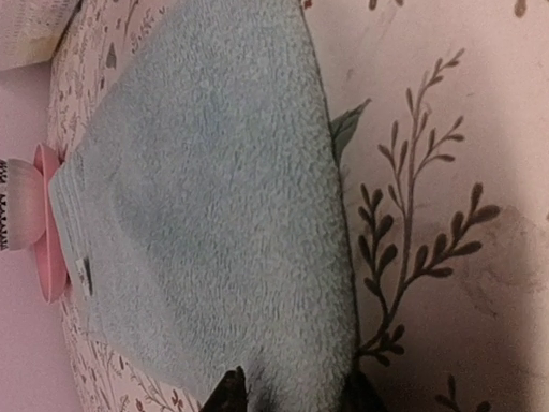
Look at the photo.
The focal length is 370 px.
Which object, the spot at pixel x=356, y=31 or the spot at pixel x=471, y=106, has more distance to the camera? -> spot at pixel x=356, y=31
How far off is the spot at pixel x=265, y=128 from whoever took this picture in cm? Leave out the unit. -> 11.1
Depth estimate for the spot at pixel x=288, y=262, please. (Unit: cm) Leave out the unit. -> 10.5
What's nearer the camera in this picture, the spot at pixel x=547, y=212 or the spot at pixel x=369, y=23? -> spot at pixel x=547, y=212
